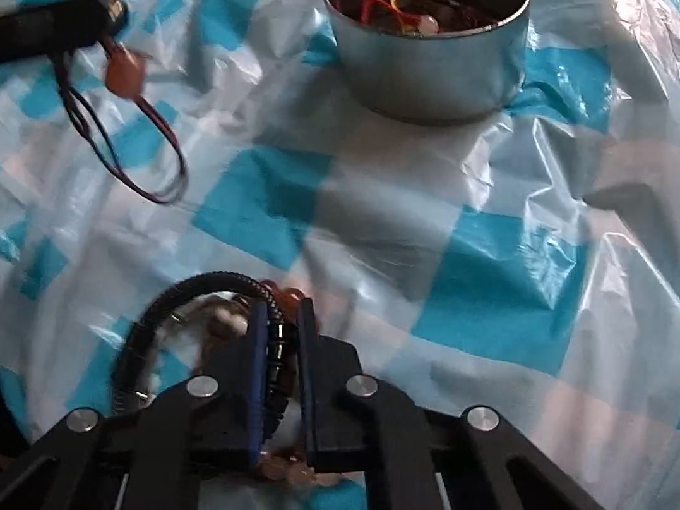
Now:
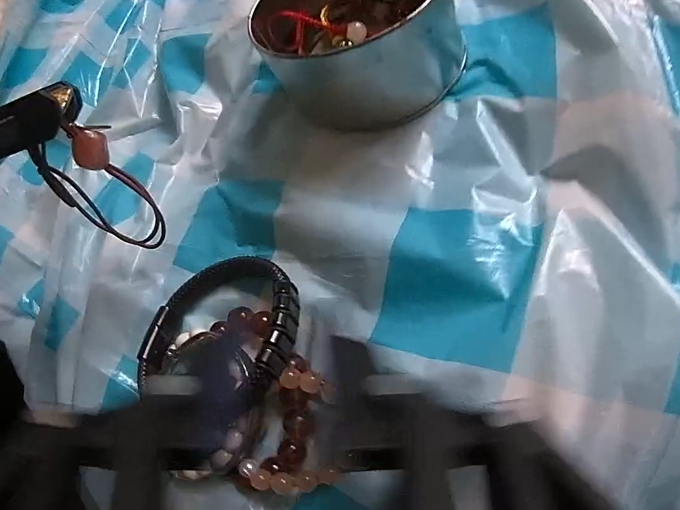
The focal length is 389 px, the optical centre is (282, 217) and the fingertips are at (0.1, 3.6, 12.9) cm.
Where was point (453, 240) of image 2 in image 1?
[506, 245]
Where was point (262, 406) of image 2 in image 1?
[284, 397]
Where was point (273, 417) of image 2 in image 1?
[292, 407]
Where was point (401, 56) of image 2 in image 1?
[472, 59]
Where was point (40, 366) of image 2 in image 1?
[12, 313]
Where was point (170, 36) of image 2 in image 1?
out of view
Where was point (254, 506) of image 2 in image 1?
[258, 498]
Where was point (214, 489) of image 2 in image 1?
[215, 478]
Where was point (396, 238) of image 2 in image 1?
[452, 233]
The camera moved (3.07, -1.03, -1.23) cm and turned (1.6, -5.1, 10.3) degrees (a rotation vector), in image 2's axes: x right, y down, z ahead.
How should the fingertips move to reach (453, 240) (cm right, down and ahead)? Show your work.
Match in image 1: (506, 245)
Lens distortion: too large to triangulate
Depth ≈ 12.5 cm
Right of the camera ≈ 5.9 cm
Down from the camera ≈ 0.8 cm
Offset = (right, down, depth) − fingertips = (5.9, 0.8, 12.5) − (0.1, 3.6, 12.9) = (5.8, -2.8, -0.4) cm
Would closing now pinch that exact spot? no
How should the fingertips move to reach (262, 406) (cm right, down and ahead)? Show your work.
Match in image 1: (284, 397)
Lens distortion: significant, but it mostly cancels in the depth
Without the rotation = (284, 397) rotated by (-1.6, 5.1, -10.3) degrees = (353, 405)
Disparity in x = 353 − 262 = 91 px
Pixels from centre = 353 − 282 = 71 px
Depth = (focal length × move right − pixels from centre × move ahead) ÷ disparity = (389 × 3.07 − 71 × (-1.23)) ÷ 91 = (1194.23 − (-87.33)) ÷ 91 = 1281.56 ÷ 91 = 14.1 cm
Right of the camera ≈ -0.8 cm
Down from the camera ≈ 7.5 cm
Offset = (right, down, depth) − fingertips = (-0.8, 7.5, 14.1) − (0.1, 3.6, 12.9) = (-0.9, 3.9, 1.2) cm
Would closing now pinch that exact spot? no
